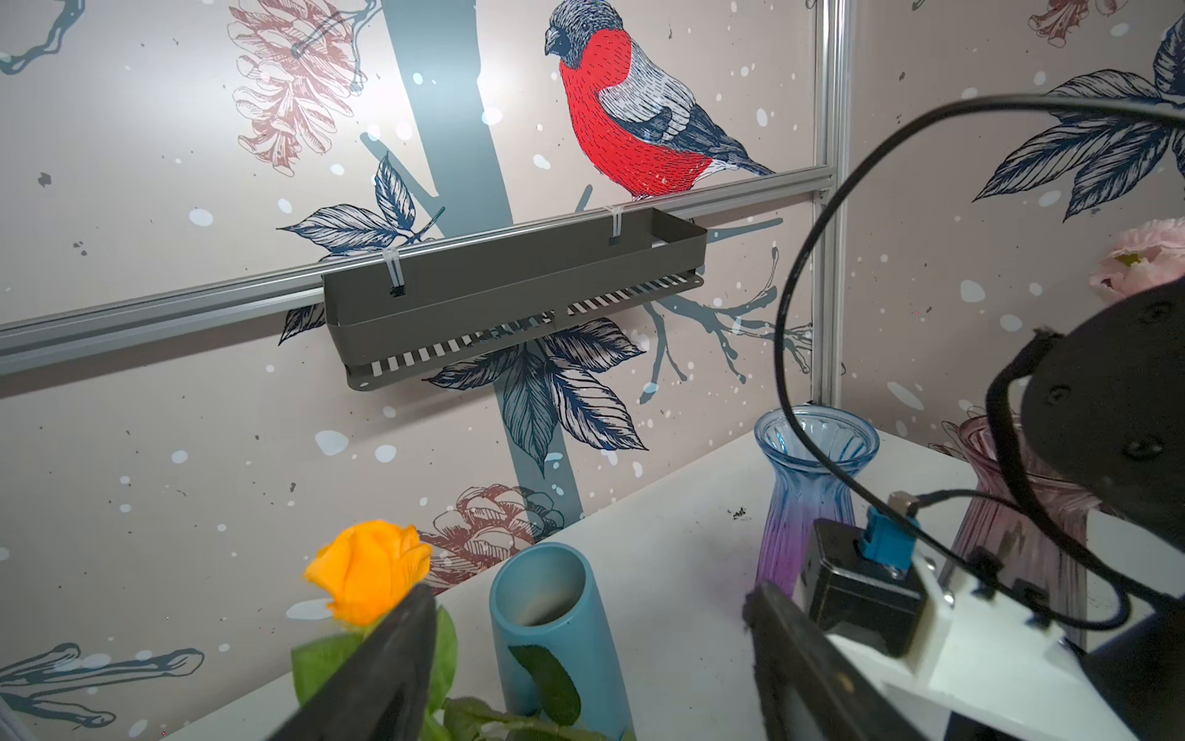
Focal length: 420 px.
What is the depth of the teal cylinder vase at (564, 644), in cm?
27.3
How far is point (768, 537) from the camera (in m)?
0.424
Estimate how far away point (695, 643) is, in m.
0.454
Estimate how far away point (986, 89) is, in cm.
53.9
